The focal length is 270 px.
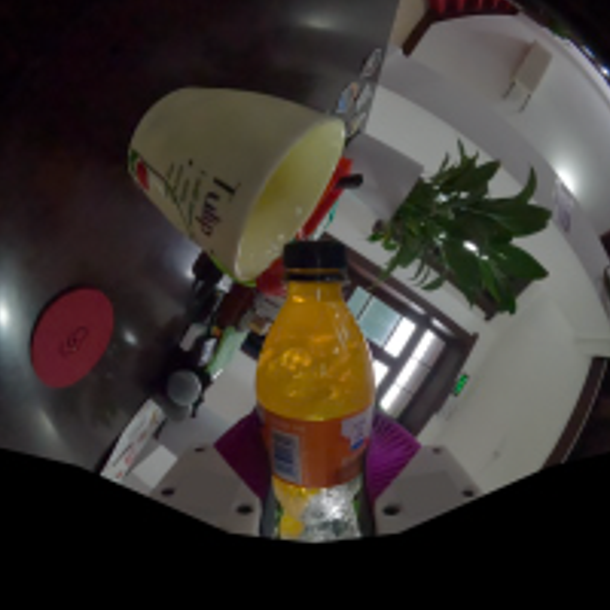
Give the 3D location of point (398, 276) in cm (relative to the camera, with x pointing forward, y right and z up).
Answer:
(316.9, 115.5, 36.0)

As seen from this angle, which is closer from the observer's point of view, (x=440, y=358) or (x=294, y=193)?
(x=294, y=193)

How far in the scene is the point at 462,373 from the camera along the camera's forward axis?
3056 millimetres

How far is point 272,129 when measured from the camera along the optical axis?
0.083 m

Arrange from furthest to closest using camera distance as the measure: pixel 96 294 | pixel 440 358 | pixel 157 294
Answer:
pixel 440 358
pixel 157 294
pixel 96 294

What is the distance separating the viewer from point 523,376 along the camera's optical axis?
2.175 meters

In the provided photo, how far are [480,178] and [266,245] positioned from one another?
0.442 meters

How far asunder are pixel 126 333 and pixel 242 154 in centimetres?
20.3

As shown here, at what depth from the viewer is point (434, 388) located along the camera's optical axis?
3.185 m

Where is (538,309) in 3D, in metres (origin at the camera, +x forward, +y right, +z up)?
(2.383, 2.954, -0.076)

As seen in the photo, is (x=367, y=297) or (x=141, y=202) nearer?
(x=141, y=202)

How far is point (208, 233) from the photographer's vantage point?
0.099 m

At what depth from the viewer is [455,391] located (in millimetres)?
3021

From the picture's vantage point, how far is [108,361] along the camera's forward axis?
190 millimetres

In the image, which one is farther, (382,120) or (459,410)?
(459,410)

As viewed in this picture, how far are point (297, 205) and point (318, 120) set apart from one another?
0.076 metres

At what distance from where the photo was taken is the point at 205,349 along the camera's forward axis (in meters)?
0.361

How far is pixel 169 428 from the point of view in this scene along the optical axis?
0.462 meters

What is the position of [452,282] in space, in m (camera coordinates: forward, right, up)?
(3.092, 1.925, 0.294)

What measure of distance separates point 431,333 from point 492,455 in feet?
6.418

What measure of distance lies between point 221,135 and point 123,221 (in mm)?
95

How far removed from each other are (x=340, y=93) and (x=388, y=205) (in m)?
0.256

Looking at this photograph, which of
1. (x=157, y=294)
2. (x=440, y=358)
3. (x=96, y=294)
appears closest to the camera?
(x=96, y=294)
